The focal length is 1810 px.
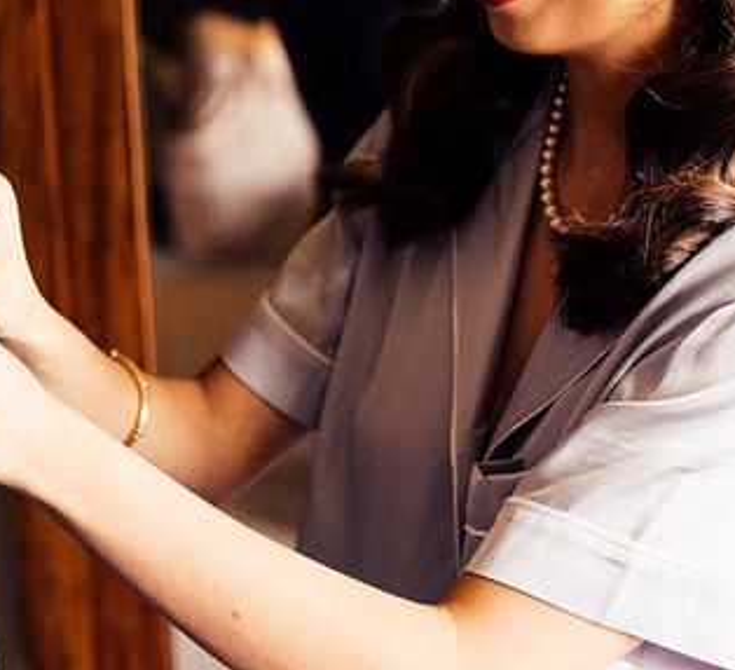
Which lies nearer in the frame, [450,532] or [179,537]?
[179,537]

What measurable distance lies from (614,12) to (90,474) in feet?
1.65

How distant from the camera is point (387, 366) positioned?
1.48 meters

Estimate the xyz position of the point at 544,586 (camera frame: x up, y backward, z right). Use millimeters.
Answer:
(-160, -1183, 111)

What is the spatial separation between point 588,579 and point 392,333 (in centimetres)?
36

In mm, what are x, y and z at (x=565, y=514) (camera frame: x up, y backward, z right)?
(-113, -1182, 124)

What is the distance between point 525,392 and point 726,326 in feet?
0.63

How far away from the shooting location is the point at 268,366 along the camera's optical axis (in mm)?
1583

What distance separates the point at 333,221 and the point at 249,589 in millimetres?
500

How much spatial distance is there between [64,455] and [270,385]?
0.51 metres

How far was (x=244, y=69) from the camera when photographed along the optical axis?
192cm

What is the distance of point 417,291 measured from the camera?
1490 mm

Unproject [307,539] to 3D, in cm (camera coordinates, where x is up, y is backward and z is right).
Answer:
(-18, -156, -5)

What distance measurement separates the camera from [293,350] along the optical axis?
62.1 inches

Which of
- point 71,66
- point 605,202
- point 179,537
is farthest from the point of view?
point 71,66

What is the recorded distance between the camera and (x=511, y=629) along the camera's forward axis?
1.19m

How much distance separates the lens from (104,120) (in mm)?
1768

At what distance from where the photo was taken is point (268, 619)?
45.2 inches

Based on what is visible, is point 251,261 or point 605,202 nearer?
point 605,202

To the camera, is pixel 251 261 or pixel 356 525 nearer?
pixel 356 525

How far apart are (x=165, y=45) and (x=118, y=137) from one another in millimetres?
163

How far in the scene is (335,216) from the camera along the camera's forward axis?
1.56m

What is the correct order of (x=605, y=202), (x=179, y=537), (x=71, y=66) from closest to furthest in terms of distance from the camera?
1. (x=179, y=537)
2. (x=605, y=202)
3. (x=71, y=66)
